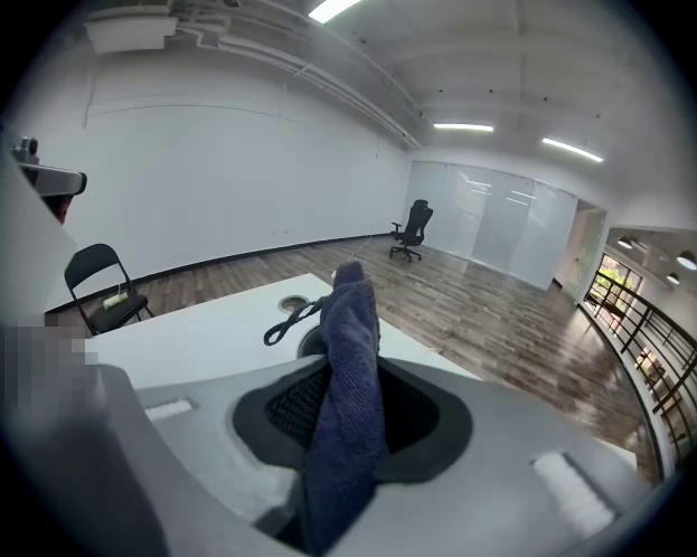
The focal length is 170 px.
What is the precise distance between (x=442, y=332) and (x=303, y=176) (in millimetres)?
2821

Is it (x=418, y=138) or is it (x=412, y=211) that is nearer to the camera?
(x=412, y=211)

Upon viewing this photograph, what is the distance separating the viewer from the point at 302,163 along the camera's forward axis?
230.7cm

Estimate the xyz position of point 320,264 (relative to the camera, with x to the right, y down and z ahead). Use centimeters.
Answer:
(-39.6, -19.8, 237.7)

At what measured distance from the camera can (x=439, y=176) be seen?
11.169 ft

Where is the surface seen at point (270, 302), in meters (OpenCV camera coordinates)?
(-0.154, 0.047, 0.316)

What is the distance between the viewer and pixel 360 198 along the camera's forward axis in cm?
336.2

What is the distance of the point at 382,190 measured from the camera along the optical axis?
3.682m

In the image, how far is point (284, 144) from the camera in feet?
6.556

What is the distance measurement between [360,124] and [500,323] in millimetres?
3911

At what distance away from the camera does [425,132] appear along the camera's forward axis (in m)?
3.214

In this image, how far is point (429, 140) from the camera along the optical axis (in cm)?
324.7

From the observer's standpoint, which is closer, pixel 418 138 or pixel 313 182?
pixel 313 182

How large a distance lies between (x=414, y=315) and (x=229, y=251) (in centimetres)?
251.8

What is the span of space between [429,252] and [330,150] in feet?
9.421

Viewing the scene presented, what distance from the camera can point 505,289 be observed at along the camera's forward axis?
2.233 m

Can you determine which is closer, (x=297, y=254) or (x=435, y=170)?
(x=297, y=254)
